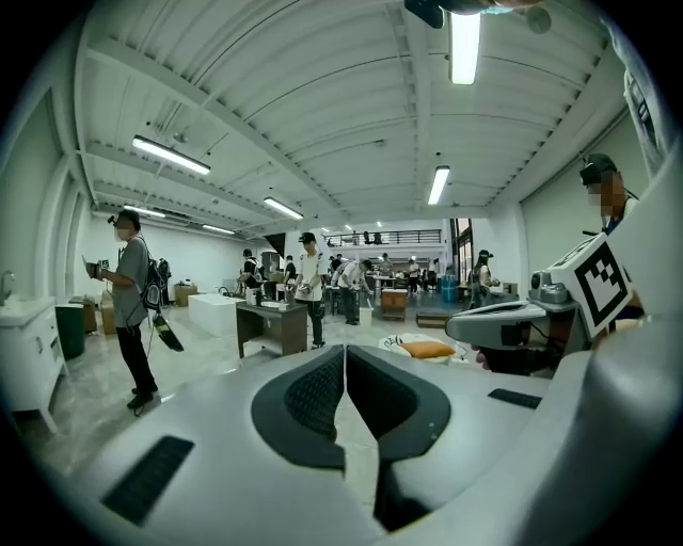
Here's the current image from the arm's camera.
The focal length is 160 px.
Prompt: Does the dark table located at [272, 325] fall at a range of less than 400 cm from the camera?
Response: Yes

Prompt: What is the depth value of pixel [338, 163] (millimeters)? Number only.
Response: 2321

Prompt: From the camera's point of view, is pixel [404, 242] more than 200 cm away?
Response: Yes

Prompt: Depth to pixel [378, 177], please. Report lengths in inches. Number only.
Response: 105.7

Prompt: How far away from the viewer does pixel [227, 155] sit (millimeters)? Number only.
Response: 1826

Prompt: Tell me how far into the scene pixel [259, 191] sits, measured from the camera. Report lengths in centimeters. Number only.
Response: 307.7

